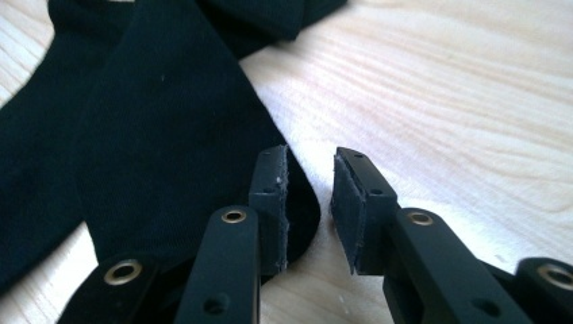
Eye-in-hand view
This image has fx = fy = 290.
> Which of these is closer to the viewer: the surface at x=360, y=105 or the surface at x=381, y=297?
the surface at x=381, y=297
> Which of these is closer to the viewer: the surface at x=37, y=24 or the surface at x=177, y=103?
the surface at x=177, y=103
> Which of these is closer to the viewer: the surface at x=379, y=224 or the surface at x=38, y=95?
the surface at x=379, y=224
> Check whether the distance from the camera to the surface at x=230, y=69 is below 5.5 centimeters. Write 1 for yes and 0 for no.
0
